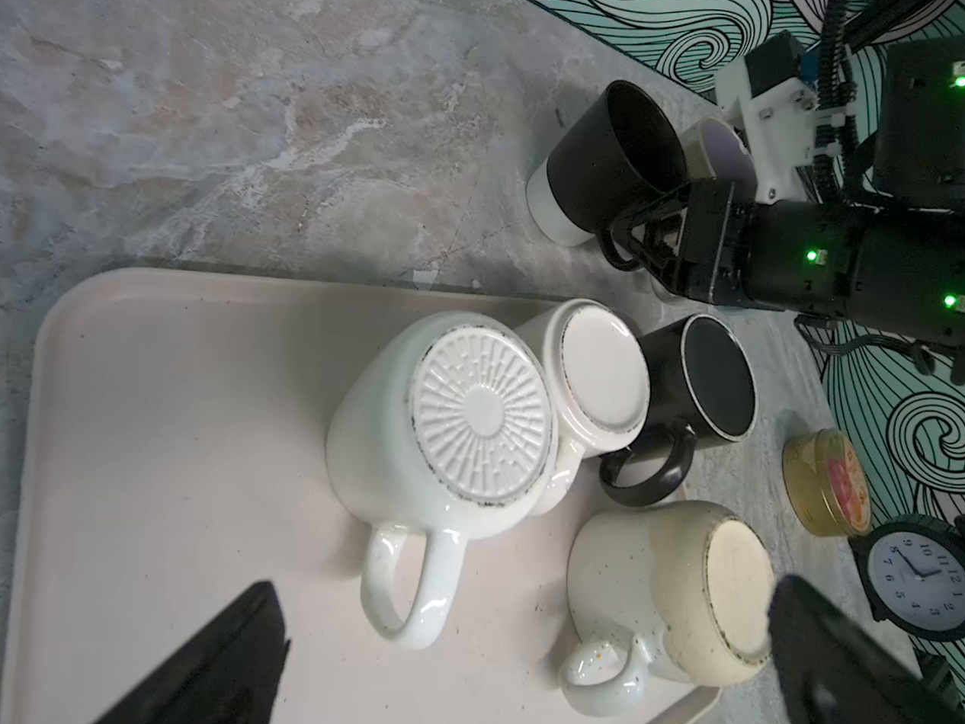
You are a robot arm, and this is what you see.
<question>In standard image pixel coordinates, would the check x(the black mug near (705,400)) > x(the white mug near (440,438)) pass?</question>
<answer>Yes.</answer>
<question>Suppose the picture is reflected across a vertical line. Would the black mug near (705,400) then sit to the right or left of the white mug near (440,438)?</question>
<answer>Left.</answer>
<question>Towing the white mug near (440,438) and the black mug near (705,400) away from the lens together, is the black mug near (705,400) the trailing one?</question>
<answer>No.</answer>
